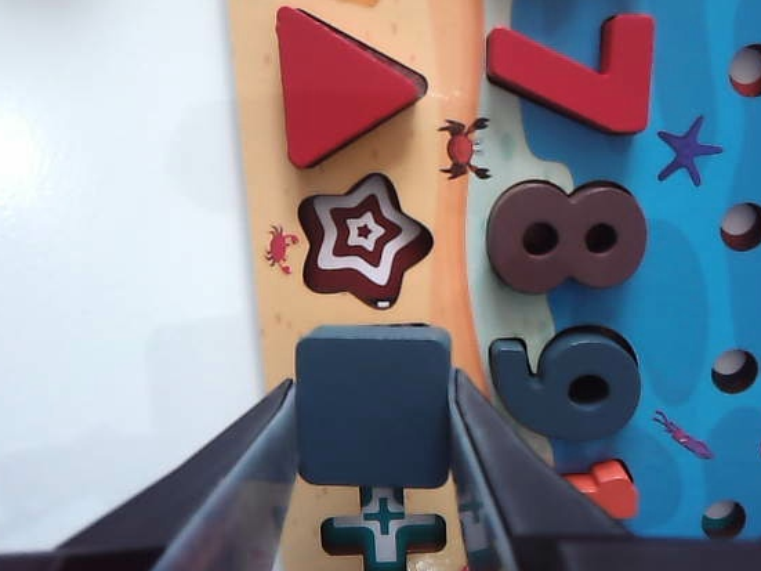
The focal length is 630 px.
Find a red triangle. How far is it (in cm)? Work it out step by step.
Location: (344, 87)
Edges: (283, 88), (421, 75)
Apparent span = √((421 - 283)² + (88 - 75)²) = 139 px
Real span ≈ 3.4 cm
Depth = focal length · real span / apparent span = 630 · 3.4 / 139 = 15.4 cm
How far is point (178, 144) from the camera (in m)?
0.159
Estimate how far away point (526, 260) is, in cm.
15.8
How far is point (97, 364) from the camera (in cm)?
16.9
